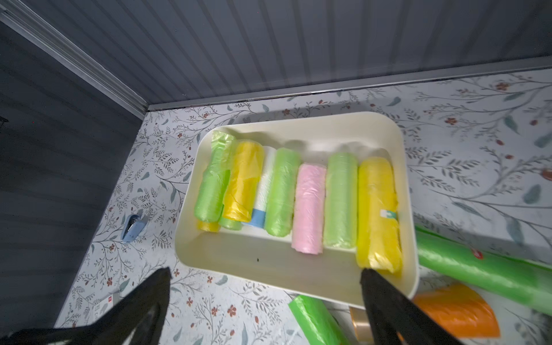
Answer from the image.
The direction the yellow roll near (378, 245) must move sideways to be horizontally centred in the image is left.
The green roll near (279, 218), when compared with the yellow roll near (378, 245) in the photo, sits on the left.
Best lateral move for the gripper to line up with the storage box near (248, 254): left.
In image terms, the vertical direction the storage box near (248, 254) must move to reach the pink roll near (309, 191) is up.
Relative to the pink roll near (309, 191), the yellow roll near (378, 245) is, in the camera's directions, 8.1 cm right, 6.2 cm down and 5.9 cm back.
